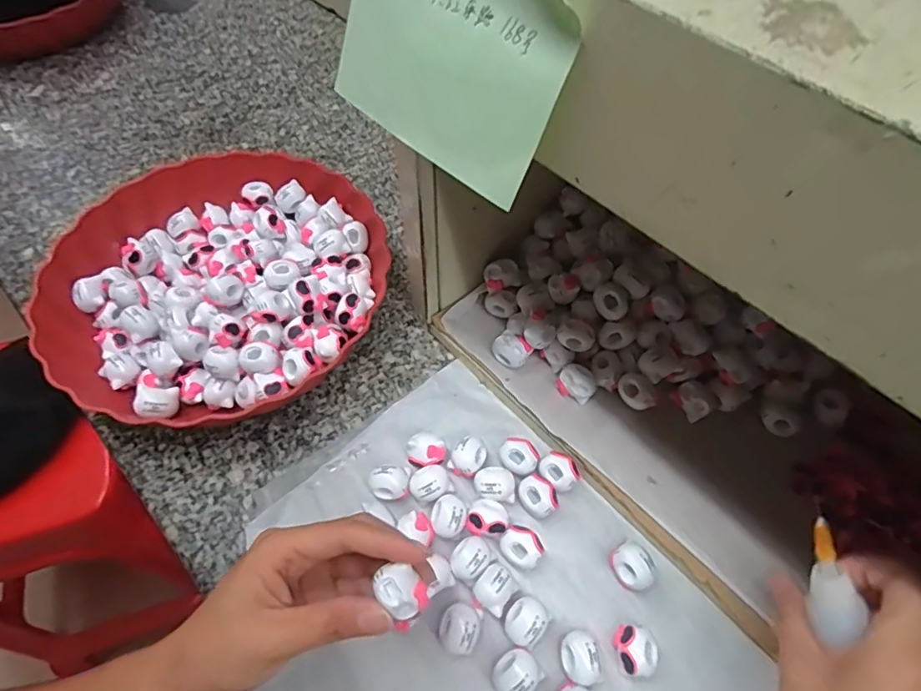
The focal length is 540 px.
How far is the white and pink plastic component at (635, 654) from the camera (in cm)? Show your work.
Edges: (635, 624), (635, 677)
Real size: about 2.9 cm
Size in pixels = 677 - 624 = 53 px
Distance from the camera = focal length * real size / size in pixels = 540 * 2.9 / 53 = 29.5 cm
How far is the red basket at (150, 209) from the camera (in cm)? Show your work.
Edges: (32, 291), (385, 289)
Real size: about 26.6 cm
Size in pixels = sqrt((385 - 32)^2 + (291 - 289)^2) = 353 px
Distance from the camera = focal length * real size / size in pixels = 540 * 26.6 / 353 = 40.7 cm
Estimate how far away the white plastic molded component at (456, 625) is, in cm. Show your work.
Edges: (458, 602), (458, 655)
Real size: about 3.0 cm
Size in pixels = 655 - 602 = 53 px
Distance from the camera = focal length * real size / size in pixels = 540 * 3.0 / 53 = 30.6 cm
